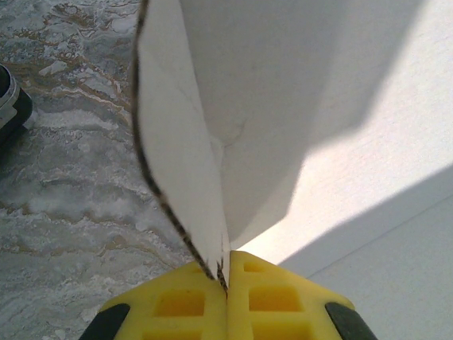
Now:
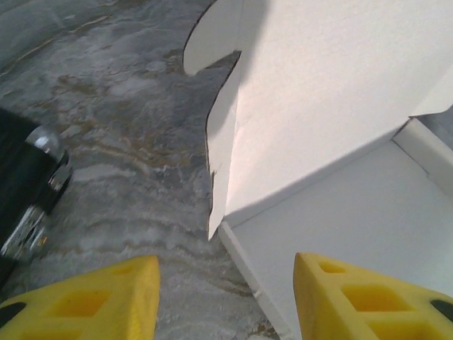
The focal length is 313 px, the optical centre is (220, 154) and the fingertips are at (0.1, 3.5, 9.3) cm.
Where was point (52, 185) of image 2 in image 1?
out of view
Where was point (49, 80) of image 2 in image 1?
[45, 7]
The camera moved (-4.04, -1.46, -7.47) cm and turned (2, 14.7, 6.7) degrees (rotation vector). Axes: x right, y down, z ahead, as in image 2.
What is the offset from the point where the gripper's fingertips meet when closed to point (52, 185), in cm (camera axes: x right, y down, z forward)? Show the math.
In image 1: out of view, so can't triangulate
Depth by eye ~ 17.6 cm
Right of the camera ~ -9.6 cm
Down from the camera ~ 1.8 cm
Offset = (right, down, depth) - fingertips = (-9.6, 1.8, 17.6) - (0.1, 3.5, 9.3) = (-9.7, -1.7, 8.3) cm
Between the fingers? no
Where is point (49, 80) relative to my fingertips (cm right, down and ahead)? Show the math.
In image 1: (45, 7)
Lens distortion: small
Corrected for the turn = (45, 7) rotated by (-2, -14.7, -6.7) degrees = (-97, 21)
Disparity in x = -97 - 49 = -146 px
Pixels from centre = -97 - 220 = -317 px
Depth = (focal length * move right - pixels from centre * move ahead) / disparity = (313 * (-4.04) - (-317) * (-7.47)) / (-146) = (-1264.52 - 2367.99) / (-146) = -3632.51 / (-146) = 24.9 cm
Right of the camera ~ -13.8 cm
Down from the camera ~ -6.0 cm
Offset = (right, down, depth) - fingertips = (-13.8, -6.0, 24.9) - (0.1, 3.5, 9.3) = (-13.9, -9.5, 15.6) cm
Between the fingers? no
